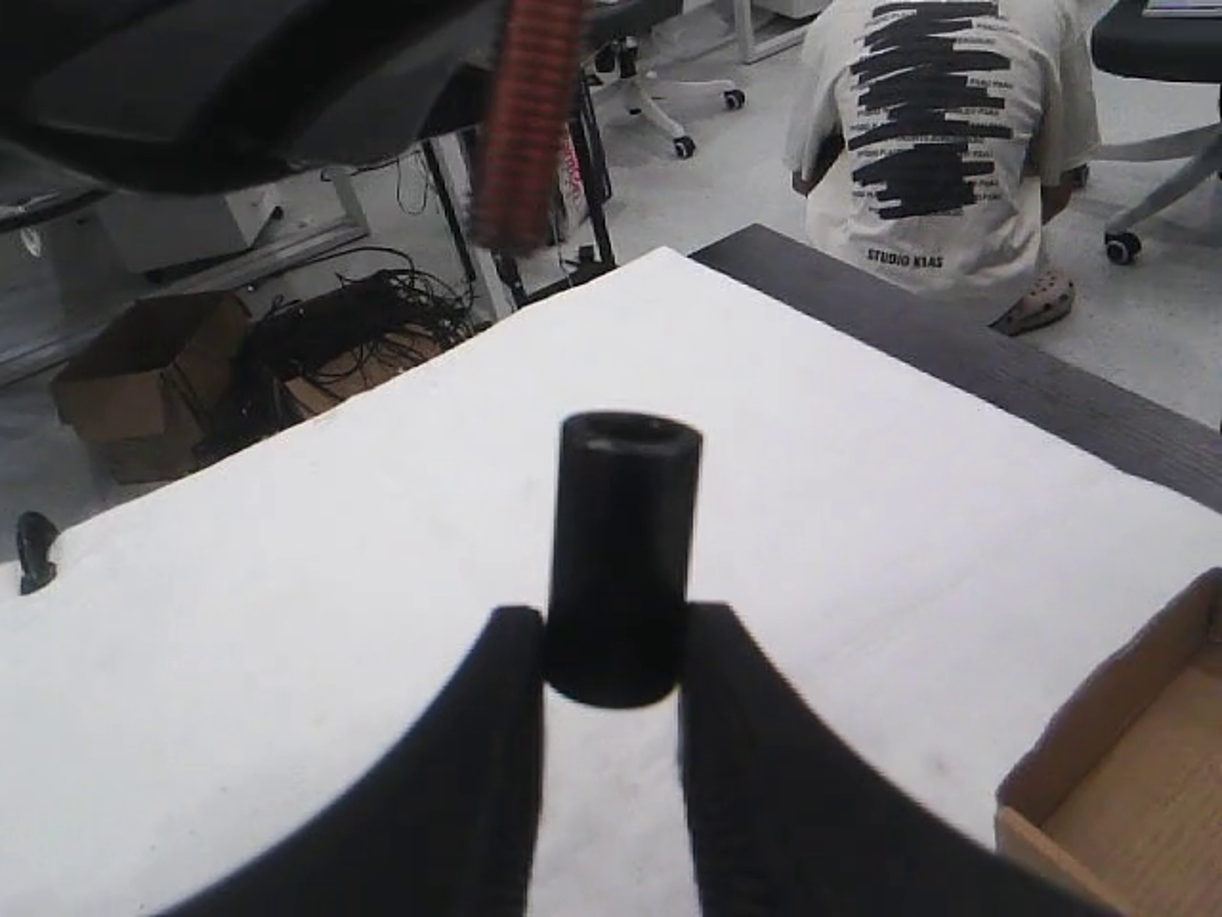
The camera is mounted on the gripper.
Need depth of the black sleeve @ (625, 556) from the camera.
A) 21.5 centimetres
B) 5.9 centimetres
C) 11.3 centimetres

C

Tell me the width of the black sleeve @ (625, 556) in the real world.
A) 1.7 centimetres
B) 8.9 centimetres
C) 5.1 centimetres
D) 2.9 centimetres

A

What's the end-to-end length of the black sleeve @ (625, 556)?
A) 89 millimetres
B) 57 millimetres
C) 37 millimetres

C

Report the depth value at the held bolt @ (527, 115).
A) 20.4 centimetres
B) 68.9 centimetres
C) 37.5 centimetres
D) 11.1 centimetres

D

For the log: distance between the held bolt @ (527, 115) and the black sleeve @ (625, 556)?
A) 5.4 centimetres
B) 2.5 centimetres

A

